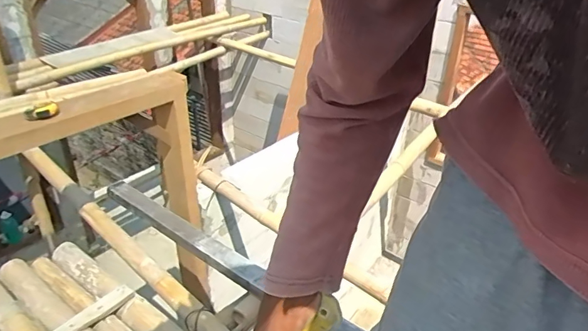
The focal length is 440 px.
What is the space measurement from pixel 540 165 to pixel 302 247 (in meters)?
0.205

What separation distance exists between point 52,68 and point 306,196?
8.349 feet

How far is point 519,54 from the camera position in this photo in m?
0.177

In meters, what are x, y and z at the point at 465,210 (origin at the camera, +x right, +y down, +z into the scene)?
(0.137, 0.036, 0.350)

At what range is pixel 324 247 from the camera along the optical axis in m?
0.405

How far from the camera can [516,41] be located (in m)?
0.177

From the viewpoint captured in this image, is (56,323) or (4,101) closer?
(56,323)

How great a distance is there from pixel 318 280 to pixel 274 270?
0.045m

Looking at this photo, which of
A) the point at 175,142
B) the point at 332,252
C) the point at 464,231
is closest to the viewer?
the point at 464,231

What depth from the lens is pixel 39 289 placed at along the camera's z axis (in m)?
1.157

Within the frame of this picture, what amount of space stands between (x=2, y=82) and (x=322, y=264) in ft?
7.732

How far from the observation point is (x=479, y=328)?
337mm

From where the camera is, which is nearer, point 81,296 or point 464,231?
point 464,231

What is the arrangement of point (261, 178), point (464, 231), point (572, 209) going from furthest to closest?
point (261, 178) → point (464, 231) → point (572, 209)

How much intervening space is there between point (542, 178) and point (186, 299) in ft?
3.431

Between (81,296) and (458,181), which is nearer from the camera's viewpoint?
(458,181)

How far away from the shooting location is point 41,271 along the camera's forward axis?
3.943ft

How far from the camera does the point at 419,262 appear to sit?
0.388m

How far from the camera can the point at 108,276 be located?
122.7 centimetres

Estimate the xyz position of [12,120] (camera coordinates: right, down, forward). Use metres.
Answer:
(-0.727, -0.116, 1.131)

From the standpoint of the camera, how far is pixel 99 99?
125.4cm

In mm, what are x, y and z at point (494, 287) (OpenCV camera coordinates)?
(149, 91, 326)

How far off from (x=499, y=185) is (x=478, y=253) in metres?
0.055
